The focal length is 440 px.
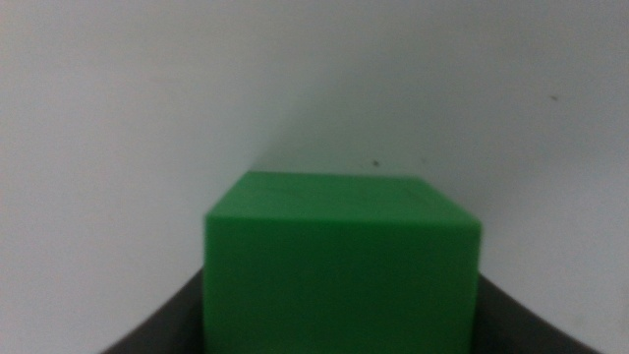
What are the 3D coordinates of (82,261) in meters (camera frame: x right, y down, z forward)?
(-0.075, 0.026, 0.140)

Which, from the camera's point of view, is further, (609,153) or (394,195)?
(609,153)

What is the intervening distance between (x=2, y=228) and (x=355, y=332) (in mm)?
117

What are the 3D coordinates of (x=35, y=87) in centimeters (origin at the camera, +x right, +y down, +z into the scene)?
(-8.4, -2.7, 13.2)

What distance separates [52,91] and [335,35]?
0.085 m

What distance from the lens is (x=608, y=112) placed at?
13.6 cm

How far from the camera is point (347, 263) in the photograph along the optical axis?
0.089 metres

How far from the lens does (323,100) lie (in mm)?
133

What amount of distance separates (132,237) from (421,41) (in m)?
0.106

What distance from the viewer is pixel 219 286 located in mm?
90

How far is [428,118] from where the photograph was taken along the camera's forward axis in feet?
0.442

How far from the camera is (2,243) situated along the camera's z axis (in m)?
0.139

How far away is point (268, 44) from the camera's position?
0.131 m

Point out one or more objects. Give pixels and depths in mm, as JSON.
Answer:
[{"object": "green cube", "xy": [338, 257], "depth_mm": 89}]

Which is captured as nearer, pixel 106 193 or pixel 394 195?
pixel 394 195

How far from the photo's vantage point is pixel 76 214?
138mm

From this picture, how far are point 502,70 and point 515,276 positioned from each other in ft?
0.213
